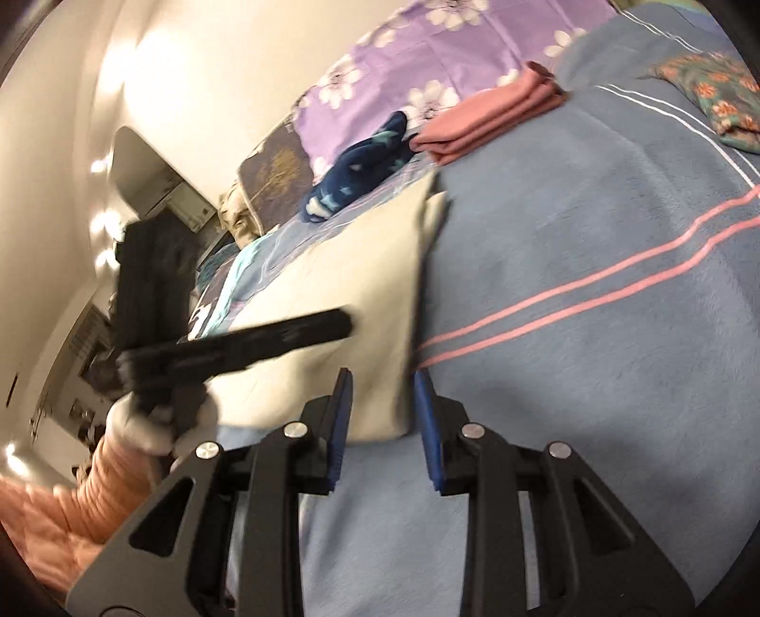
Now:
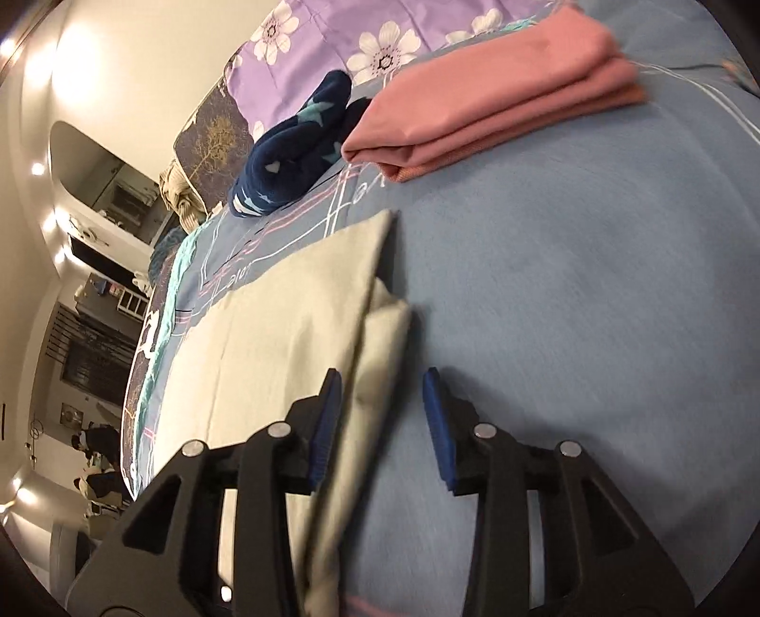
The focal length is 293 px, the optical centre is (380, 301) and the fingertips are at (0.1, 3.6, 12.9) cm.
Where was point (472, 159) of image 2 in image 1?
[479, 147]
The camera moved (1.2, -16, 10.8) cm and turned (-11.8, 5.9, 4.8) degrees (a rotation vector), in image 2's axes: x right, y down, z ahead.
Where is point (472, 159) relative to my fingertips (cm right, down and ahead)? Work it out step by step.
Same point in image 1: (479, 147)
Lens distortion: too large to triangulate
Depth ≈ 15.0 cm
Right of the camera ≈ 5.4 cm
Down from the camera ≈ -8.2 cm
Offset = (right, down, depth) − fingertips = (5.4, -8.2, 15.0) − (0.1, 3.6, 12.9) = (5.3, -11.8, 2.1) cm
If I closed now, would that point be between the fingertips? no
